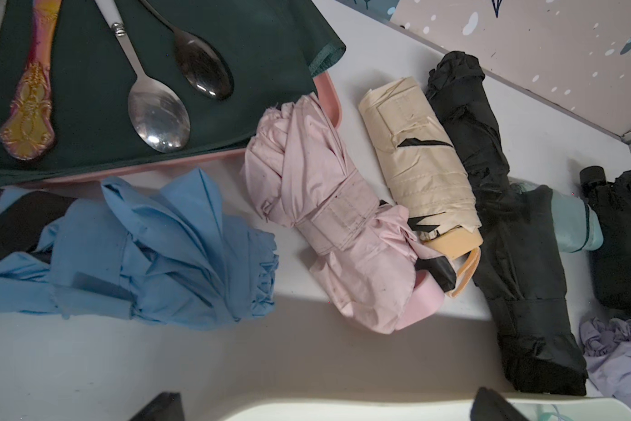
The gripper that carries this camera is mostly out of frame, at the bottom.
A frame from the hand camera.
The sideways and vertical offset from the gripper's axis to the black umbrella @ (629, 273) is 14 in to the right and 4 in down.
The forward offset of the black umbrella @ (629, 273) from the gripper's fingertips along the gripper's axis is 9 in.
